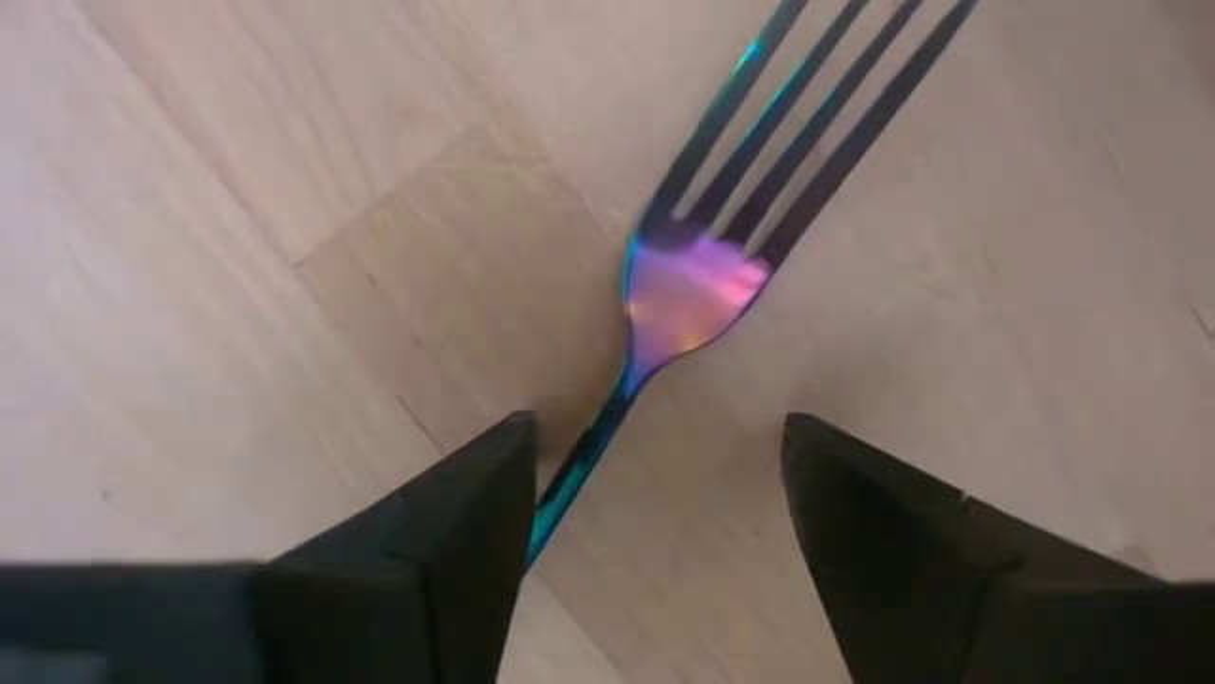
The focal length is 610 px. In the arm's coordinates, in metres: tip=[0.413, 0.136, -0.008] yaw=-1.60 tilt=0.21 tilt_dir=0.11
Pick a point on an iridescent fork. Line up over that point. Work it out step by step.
Iridescent fork: pixel (693, 285)
Spot straight below the gripper: (664, 444)
Error right in the picture ≈ 0.003 m
Error up in the picture ≈ 0.028 m
Picture right, in the arm's axes = (cos(yaw), sin(yaw)) = (cos(-1.60), sin(-1.60)) = (-0.029, -1.000)
Picture up, in the arm's axes = (-sin(yaw), cos(yaw)) = (1.000, -0.029)
Move = error right × picture right + error up × picture up = 0.003 × (-0.029, -1.000) + 0.028 × (1.000, -0.029) = (0.028, -0.004) m
Target = tip + move = (0.413, 0.136) + (0.028, -0.004) = (0.441, 0.132) m
Length of the move = √(0.028² + (-0.004)²) = 0.028 m
Lined up to begin with (within 0.02 m)? 0.028 ≥ 0.02, so no
